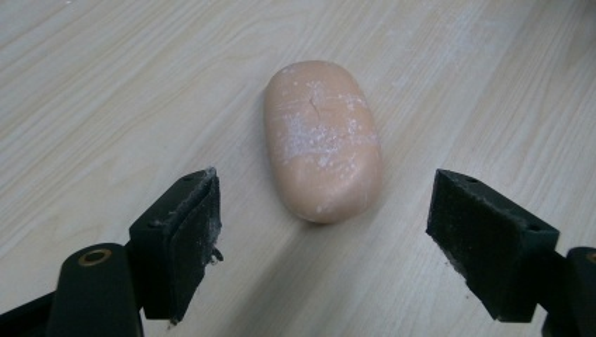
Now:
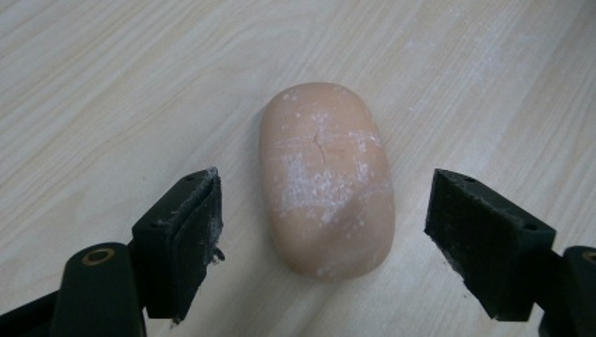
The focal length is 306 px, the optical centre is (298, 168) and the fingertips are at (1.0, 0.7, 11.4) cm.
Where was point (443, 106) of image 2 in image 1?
[422, 80]
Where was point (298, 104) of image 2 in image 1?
[295, 75]
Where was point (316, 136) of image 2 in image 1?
[312, 99]
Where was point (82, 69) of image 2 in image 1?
[112, 62]
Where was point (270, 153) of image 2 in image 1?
[273, 115]
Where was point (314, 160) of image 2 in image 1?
[310, 117]
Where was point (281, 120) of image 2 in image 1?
[282, 88]
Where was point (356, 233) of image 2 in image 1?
[348, 174]
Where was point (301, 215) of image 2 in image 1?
[301, 161]
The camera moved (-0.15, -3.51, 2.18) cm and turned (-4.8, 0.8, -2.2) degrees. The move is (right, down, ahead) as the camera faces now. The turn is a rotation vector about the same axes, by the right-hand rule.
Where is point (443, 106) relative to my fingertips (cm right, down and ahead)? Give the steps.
Same point in image 1: (422, 80)
Lens distortion: small
Corrected for the turn = (422, 80) rotated by (4.8, -0.8, 2.2) degrees = (424, 57)
Disparity in y = 57 − 106 = -49 px
Pixels from centre = 57 − 168 = -111 px
Depth = (focal length × move down − pixels from centre × move ahead) ÷ disparity = (306 × (-3.51) − (-111) × 2.18) ÷ (-49) = (-1074.06 − (-241.98)) ÷ (-49) = -832.08 ÷ (-49) = 17.0 cm
Right of the camera = (x − centre x) × depth ÷ focal length = (443 − 298) × 17.0 ÷ 306 = 8.1 cm
Down from the camera = (y − centre y) × depth ÷ focal length = (106 − 168) × 17.0 ÷ 306 = -3.4 cm
Offset = (right, down, depth) − fingertips = (8.1, -3.4, 17.0) − (1.0, 0.7, 11.4) = (7.1, -4.1, 5.6) cm
Between the fingers? no
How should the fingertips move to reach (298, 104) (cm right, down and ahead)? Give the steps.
Same point in image 1: (295, 75)
Lens distortion: small
Corrected for the turn = (295, 75) rotated by (4.8, -0.8, 2.2) degrees = (295, 46)
Disparity in y = 46 − 104 = -58 px
Pixels from centre = 46 − 168 = -122 px
Depth = (focal length × move down − pixels from centre × move ahead) ÷ disparity = (306 × (-3.51) − (-122) × 2.18) ÷ (-58) = (-1074.06 − (-265.96)) ÷ (-58) = -808.1 ÷ (-58) = 13.9 cm
Right of the camera = (x − centre x) × depth ÷ focal length = (298 − 298) × 13.9 ÷ 306 = 0.0 cm
Down from the camera = (y − centre y) × depth ÷ focal length = (104 − 168) × 13.9 ÷ 306 = -2.9 cm
Offset = (right, down, depth) − fingertips = (0.0, -2.9, 13.9) − (1.0, 0.7, 11.4) = (-1.0, -3.6, 2.5) cm
Between the fingers? no
